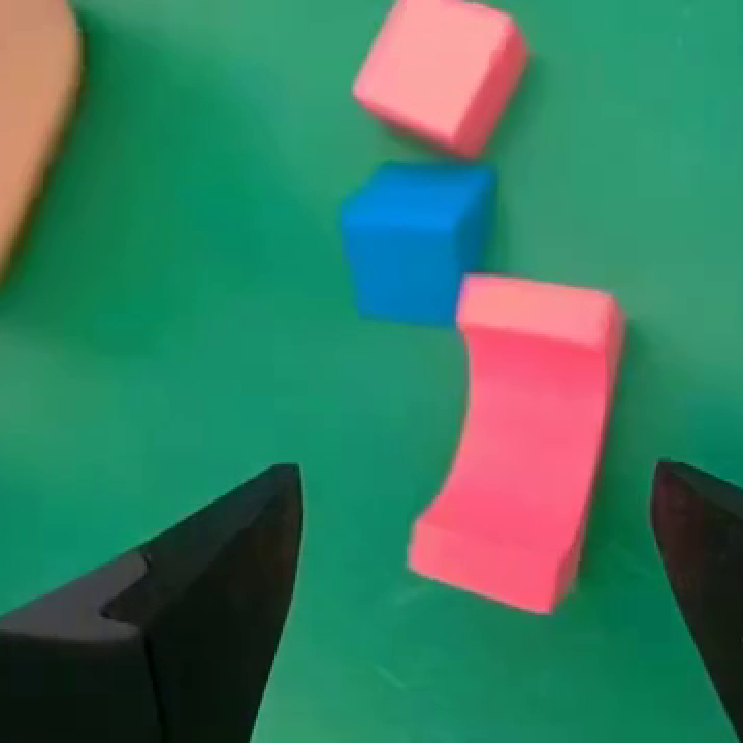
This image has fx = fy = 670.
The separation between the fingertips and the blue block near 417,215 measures 3 inches.
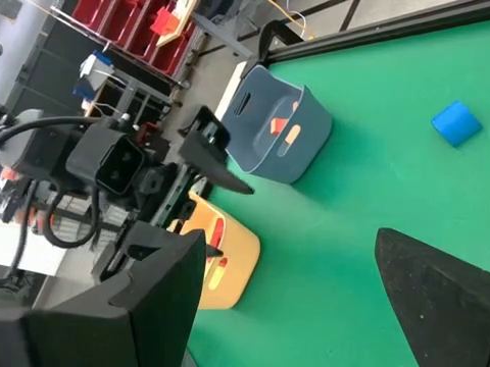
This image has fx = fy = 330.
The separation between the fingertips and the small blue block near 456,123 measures 11 inches.
